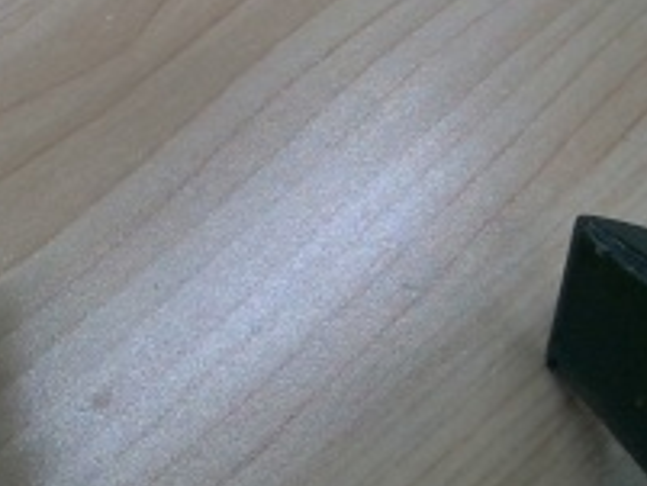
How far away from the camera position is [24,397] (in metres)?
0.09

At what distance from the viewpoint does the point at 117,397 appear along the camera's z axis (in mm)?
96

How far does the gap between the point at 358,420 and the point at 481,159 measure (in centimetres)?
5.0

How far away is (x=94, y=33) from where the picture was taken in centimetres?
12.4

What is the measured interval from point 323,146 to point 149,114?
0.03 meters

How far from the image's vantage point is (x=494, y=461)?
10.1 centimetres

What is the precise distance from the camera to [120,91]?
119 mm

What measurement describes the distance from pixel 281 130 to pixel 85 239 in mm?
38

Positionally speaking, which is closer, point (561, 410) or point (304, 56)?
point (561, 410)

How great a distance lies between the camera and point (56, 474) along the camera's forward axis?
9.0 centimetres

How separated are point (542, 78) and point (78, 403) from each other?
0.10 metres

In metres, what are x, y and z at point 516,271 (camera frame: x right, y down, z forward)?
(0.030, 0.005, 0.115)

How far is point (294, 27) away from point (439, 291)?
5.6 centimetres

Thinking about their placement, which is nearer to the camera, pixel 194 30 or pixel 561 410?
pixel 561 410

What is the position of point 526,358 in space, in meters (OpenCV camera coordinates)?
(0.030, 0.017, 0.109)

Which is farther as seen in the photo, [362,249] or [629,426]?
[362,249]

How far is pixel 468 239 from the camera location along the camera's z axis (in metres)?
0.12

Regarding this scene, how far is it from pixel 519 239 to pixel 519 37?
0.04 meters

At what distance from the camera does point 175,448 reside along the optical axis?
0.311 feet

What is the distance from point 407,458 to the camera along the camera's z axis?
99mm

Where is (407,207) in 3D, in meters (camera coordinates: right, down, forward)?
(0.013, -0.006, 0.117)
